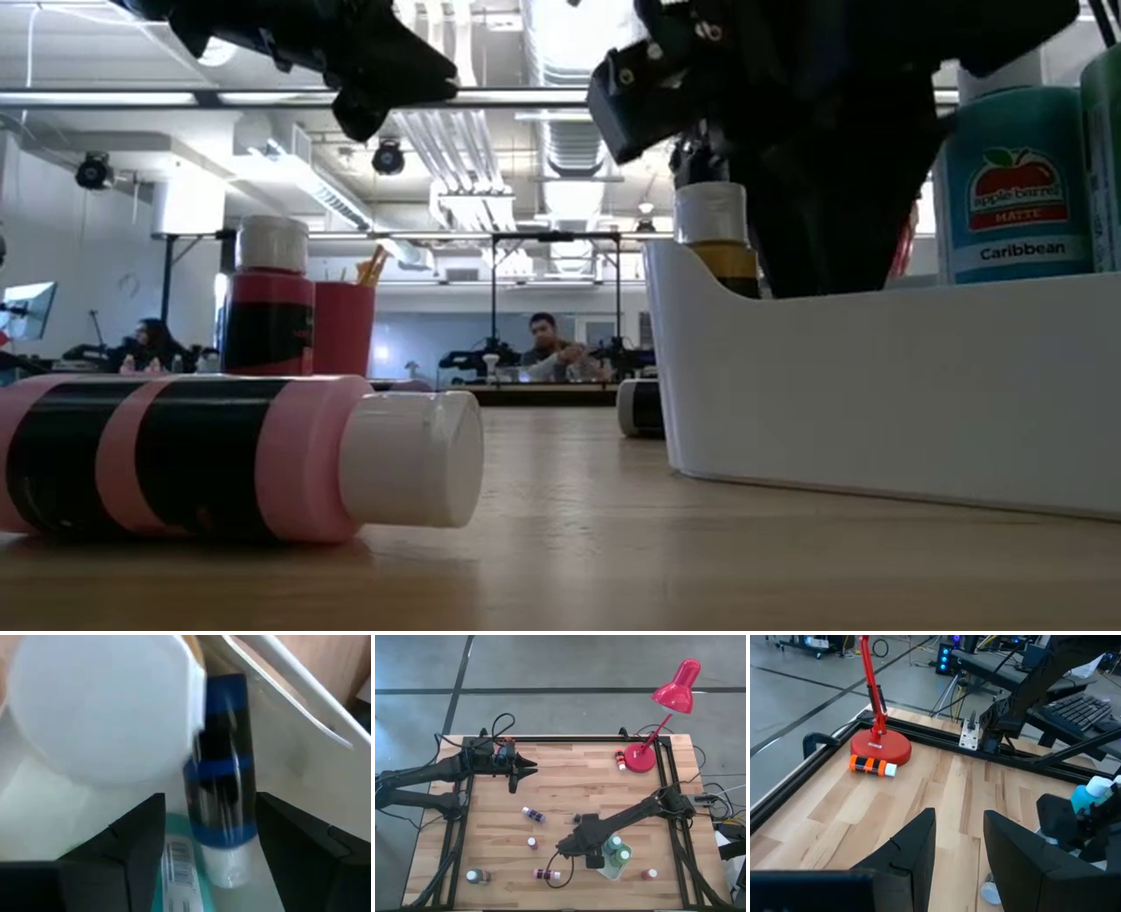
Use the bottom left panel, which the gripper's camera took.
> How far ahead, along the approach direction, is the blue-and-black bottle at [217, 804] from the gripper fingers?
~0.7 cm
